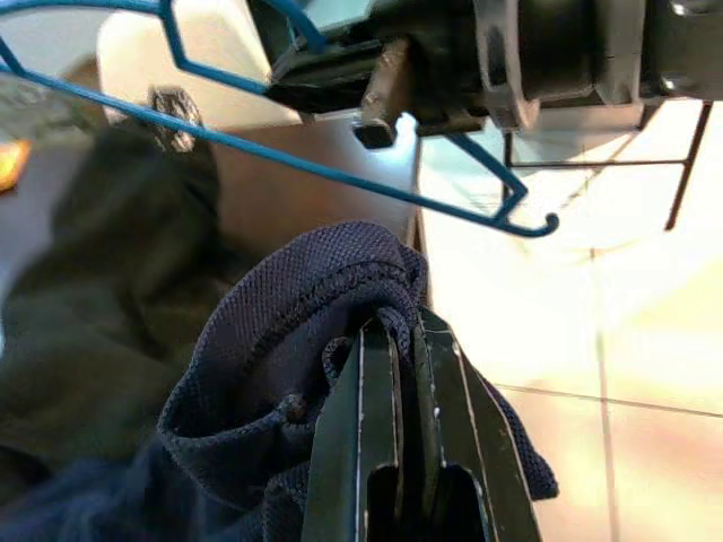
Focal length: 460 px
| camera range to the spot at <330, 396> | 7.7 centimetres |
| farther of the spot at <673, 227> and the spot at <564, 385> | The spot at <673, 227> |
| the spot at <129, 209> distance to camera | 30.8 centimetres |
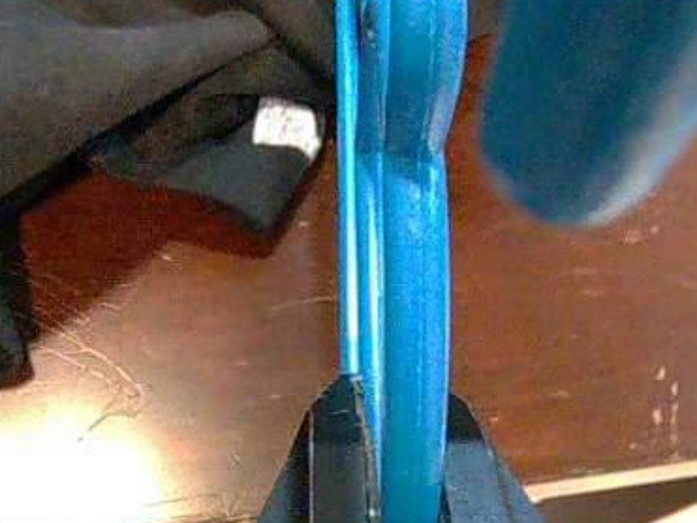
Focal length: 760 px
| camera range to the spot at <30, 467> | 16.3 centimetres |
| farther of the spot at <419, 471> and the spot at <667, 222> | The spot at <667, 222> |
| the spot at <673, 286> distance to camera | 22.4 centimetres |
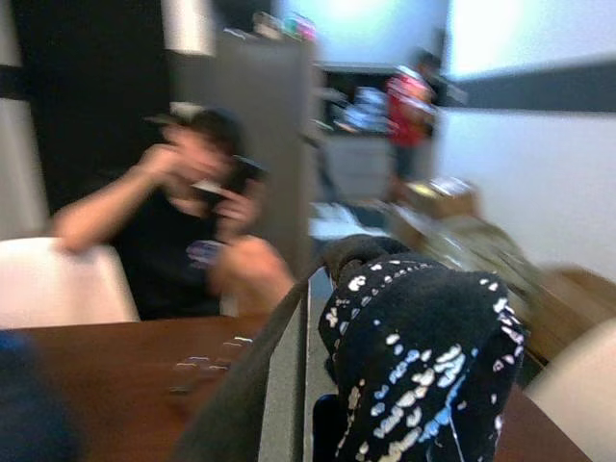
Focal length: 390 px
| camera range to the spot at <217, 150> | 95.8 centimetres |
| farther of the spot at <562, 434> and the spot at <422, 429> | The spot at <562, 434> |
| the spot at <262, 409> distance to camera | 6.1 centimetres |
